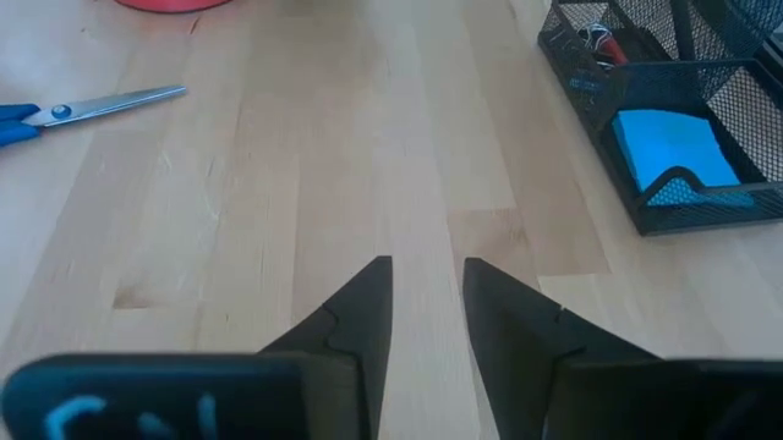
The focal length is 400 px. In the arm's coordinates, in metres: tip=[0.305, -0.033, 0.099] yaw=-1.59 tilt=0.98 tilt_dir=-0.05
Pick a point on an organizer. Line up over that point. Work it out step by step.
Organizer: at (689, 40)
Where the gripper would land: (399, 383)
Error right in the image ≈ 0.205 m
Error up in the image ≈ 0.221 m
Image right, in the arm's axes = (cos(yaw), sin(yaw)) = (cos(-1.59), sin(-1.59)) = (-0.019, -1.000)
Image up, in the arm's axes = (-sin(yaw), cos(yaw)) = (1.000, -0.019)
Move = error right · image right + error up · image up = 0.205 · (-0.019, -1.000) + 0.221 · (1.000, -0.019) = (0.217, -0.209) m
Goal = tip + move = (0.305, -0.033) + (0.217, -0.209) = (0.522, -0.242) m
Distance to move = √(0.217² + (-0.209)²) = 0.301 m
Lined up before the move (within 0.02 m)? 0.301 ≥ 0.02, so no
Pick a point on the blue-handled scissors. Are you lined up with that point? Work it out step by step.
Blue-handled scissors: at (26, 117)
Where the gripper would land: (399, 383)
Error right in the image ≈ -0.258 m
Error up in the image ≈ 0.164 m
Image right, in the arm's axes = (cos(yaw), sin(yaw)) = (cos(-1.59), sin(-1.59)) = (-0.019, -1.000)
Image up, in the arm's axes = (-sin(yaw), cos(yaw)) = (1.000, -0.019)
Move = error right · image right + error up · image up = -0.258 · (-0.019, -1.000) + 0.164 · (1.000, -0.019) = (0.169, 0.255) m
Goal = tip + move = (0.305, -0.033) + (0.169, 0.255) = (0.474, 0.222) m
Distance to move = √(0.169² + 0.255²) = 0.306 m
Lined up (within 0.02 m)? 0.306 ≥ 0.02, so no
